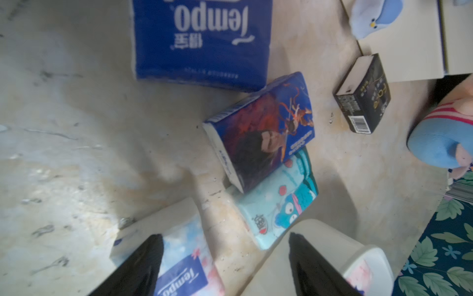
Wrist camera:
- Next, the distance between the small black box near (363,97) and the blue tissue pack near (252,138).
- 13.1 centimeters
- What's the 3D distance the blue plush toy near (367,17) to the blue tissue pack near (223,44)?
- 13.1 centimeters
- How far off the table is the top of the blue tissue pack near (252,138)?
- 3.2 centimeters
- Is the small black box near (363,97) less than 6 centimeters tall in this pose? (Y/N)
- Y
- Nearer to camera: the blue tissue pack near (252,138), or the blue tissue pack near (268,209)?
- The blue tissue pack near (252,138)
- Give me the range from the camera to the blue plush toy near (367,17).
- 13.0 centimeters
